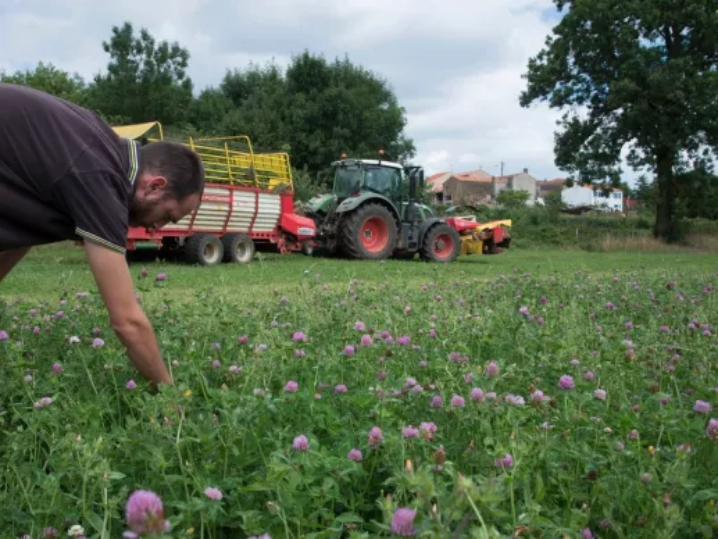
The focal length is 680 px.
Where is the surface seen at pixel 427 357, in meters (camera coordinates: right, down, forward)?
(0.30, 0.39, 3.05)

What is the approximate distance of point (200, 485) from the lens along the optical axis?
1.76 m

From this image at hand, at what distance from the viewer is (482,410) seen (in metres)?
2.07

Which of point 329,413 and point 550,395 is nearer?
point 329,413

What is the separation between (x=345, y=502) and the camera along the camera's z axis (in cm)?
184

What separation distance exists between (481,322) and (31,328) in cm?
246

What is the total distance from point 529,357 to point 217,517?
71.6 inches

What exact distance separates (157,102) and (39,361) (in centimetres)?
4093

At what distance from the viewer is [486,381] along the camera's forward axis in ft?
7.83

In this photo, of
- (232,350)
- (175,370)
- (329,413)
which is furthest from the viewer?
(232,350)

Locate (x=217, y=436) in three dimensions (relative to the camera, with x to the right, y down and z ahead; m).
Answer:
(-0.43, 0.51, 2.06)

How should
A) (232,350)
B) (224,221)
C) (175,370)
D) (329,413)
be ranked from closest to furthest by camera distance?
(329,413) < (175,370) < (232,350) < (224,221)

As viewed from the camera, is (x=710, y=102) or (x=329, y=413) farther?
(x=710, y=102)

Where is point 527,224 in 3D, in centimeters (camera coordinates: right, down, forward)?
(797, -215, 3280)

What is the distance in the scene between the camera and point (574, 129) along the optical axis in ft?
105

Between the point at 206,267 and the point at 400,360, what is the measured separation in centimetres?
973

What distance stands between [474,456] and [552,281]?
16.8ft

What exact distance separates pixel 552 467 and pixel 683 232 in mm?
32856

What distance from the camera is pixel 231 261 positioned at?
563 inches

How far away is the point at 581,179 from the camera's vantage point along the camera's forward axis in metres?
31.9

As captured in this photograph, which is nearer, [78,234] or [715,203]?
[78,234]

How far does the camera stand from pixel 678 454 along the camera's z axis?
1.67 m

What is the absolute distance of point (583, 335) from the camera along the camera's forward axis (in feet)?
13.1
